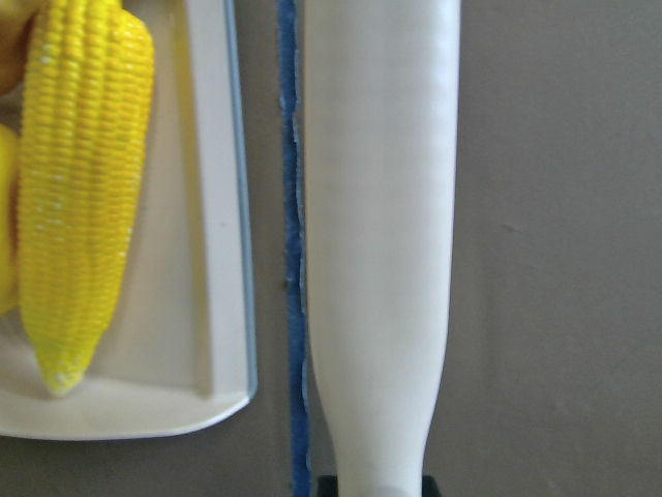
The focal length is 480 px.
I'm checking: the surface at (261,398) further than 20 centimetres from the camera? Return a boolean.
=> true
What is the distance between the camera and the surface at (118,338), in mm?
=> 259 millimetres
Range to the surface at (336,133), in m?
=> 0.105 metres
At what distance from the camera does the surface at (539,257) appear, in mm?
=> 234 millimetres
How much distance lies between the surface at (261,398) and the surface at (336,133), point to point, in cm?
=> 19.0 centimetres
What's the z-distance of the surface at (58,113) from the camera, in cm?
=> 19.5 centimetres
